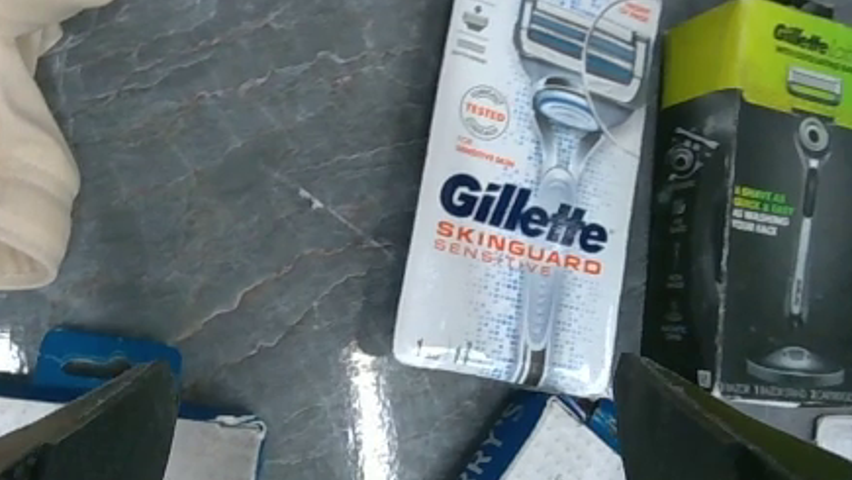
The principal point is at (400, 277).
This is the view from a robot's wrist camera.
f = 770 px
**With x right, y down, z forward as the camera axes, give the position of the Gillette SkinGuard card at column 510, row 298 relative to the gripper's fingertips in cm.**
(4.9, -0.9, 18.1)

